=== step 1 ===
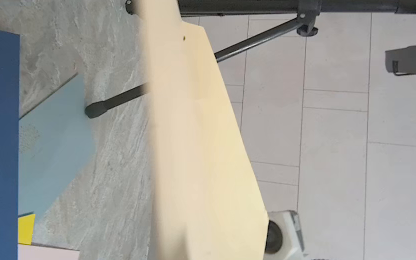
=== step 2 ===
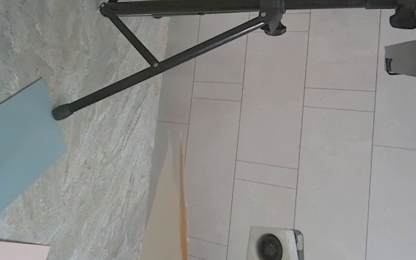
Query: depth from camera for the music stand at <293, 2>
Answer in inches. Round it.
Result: 15 in.
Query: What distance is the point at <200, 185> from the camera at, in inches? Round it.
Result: 30 in.
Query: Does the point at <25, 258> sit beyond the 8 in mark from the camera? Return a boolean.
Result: True
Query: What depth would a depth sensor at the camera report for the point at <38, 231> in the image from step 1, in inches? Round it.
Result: 15 in.
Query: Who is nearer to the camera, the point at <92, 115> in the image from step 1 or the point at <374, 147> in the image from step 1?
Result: The point at <92, 115> in the image from step 1.
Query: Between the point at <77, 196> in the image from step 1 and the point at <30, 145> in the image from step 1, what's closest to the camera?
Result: The point at <30, 145> in the image from step 1.
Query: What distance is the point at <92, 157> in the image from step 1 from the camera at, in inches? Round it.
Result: 18 in.
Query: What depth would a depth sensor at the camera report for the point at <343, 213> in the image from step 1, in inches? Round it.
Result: 28 in.
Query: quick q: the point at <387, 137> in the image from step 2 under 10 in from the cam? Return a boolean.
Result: False
